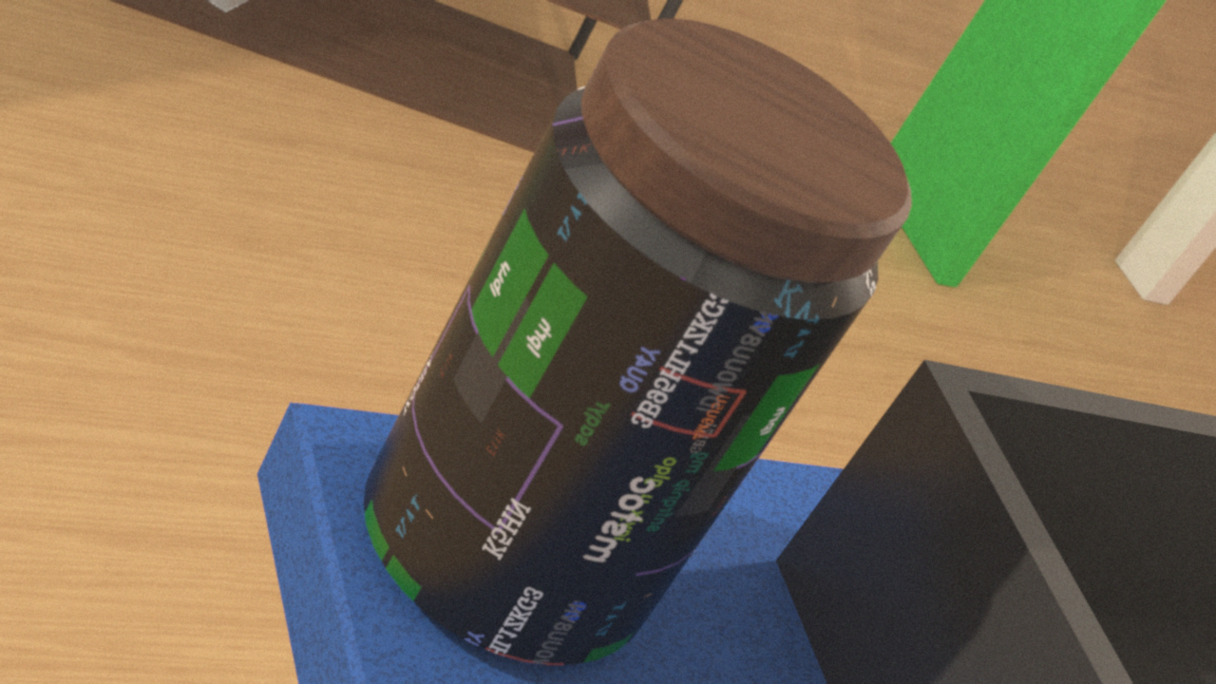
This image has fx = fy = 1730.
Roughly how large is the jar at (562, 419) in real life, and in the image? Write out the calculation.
Real span ≈ 14.4 cm
Edge pixels: (427, 614), (807, 68)
Apparent span = √((807 − 427)² + (614 − 68)²) = 665 px
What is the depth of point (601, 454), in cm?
34.7
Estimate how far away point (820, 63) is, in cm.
303.8
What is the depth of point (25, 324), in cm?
169.1
